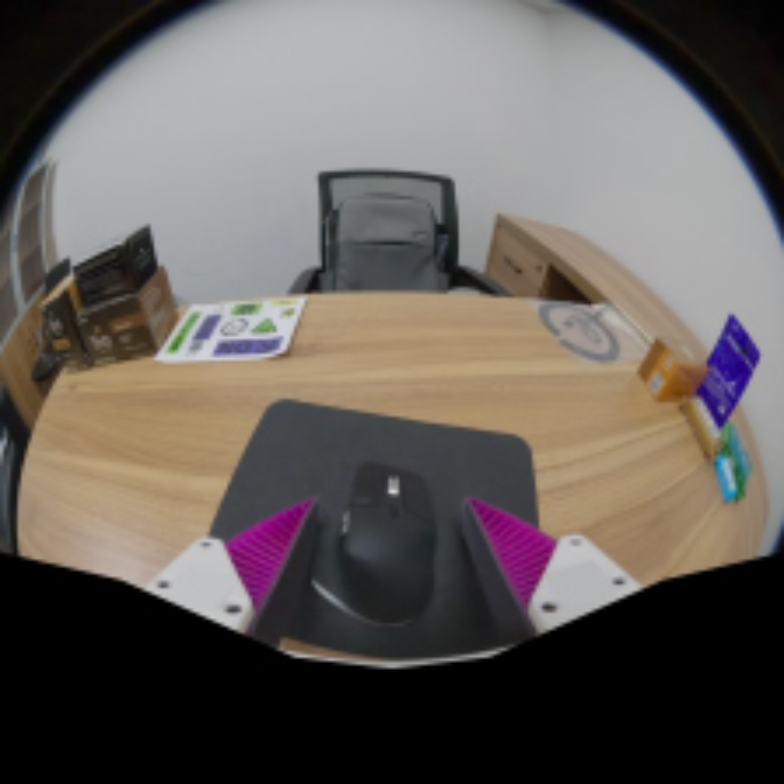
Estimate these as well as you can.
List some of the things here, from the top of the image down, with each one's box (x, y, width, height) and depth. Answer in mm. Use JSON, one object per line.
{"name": "black office chair", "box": [290, 172, 218, 126], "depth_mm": 732}
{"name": "wooden cabinet", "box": [486, 217, 106, 87], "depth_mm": 994}
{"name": "white sticker sheet", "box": [154, 298, 154, 66], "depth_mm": 365}
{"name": "black mouse pad", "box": [210, 399, 329, 259], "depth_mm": 247}
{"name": "black computer mouse", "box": [329, 462, 109, 164], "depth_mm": 157}

